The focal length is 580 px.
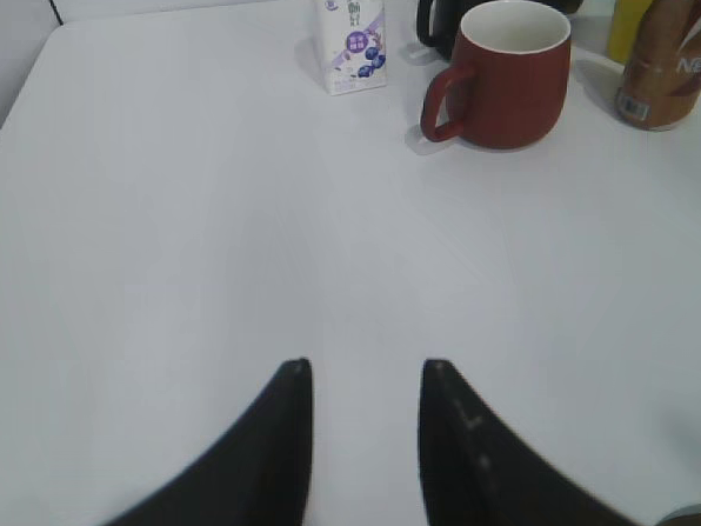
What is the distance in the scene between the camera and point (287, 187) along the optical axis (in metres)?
0.43

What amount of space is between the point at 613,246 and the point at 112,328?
322mm

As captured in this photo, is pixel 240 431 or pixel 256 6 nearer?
pixel 240 431

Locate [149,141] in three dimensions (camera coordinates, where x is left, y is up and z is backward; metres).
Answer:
(0.168, 0.101, -0.483)

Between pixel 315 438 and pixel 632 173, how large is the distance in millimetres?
296

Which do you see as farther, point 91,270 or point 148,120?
point 148,120

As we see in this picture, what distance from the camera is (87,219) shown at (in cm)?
42.5

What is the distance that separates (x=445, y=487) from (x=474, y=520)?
0.02m

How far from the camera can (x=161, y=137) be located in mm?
487

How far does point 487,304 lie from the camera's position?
35.4 cm

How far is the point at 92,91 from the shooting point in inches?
21.29

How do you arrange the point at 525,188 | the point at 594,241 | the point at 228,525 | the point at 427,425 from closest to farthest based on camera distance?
the point at 228,525
the point at 427,425
the point at 594,241
the point at 525,188

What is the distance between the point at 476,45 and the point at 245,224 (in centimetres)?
20.4

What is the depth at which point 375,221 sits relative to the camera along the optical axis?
1.330 ft

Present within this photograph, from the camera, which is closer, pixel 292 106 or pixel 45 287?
pixel 45 287

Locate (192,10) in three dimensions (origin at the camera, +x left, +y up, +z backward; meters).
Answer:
(0.175, 0.280, -0.638)

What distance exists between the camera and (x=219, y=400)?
0.32m

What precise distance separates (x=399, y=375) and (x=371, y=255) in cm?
9.1

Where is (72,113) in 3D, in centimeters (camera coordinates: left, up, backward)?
(24.9, 13.4, -51.8)

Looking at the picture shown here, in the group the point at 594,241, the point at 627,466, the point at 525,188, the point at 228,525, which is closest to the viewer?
the point at 228,525

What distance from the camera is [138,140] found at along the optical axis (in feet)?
1.59

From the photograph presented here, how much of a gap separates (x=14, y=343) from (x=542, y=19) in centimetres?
42.4

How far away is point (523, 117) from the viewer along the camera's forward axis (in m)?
0.42
